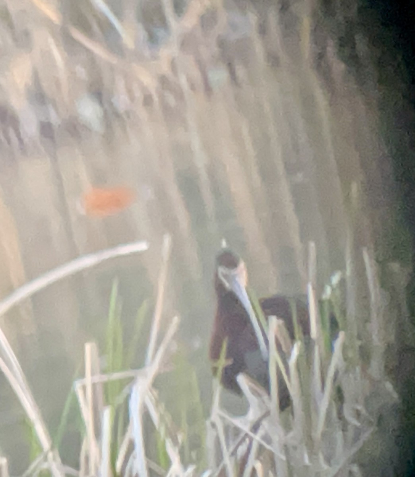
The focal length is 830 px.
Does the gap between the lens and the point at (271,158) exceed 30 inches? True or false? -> True
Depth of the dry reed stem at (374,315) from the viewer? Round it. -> Somewhere near 116 centimeters.
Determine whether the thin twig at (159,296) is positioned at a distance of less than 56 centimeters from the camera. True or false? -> False
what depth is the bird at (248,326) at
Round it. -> Around 107 centimeters.
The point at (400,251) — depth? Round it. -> 118 centimeters or so.
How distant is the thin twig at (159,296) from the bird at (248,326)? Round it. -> 13 centimeters or so.
